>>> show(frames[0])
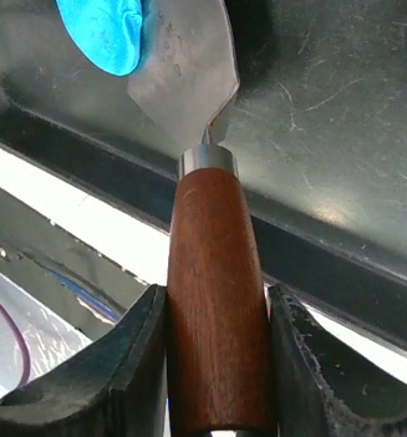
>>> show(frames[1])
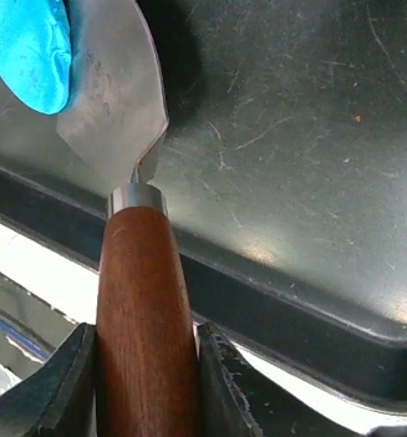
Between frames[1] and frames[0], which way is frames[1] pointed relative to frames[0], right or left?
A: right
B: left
A
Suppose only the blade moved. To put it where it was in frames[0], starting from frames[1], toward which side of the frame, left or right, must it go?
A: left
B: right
B
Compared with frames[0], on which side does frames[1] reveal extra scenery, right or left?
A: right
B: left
A
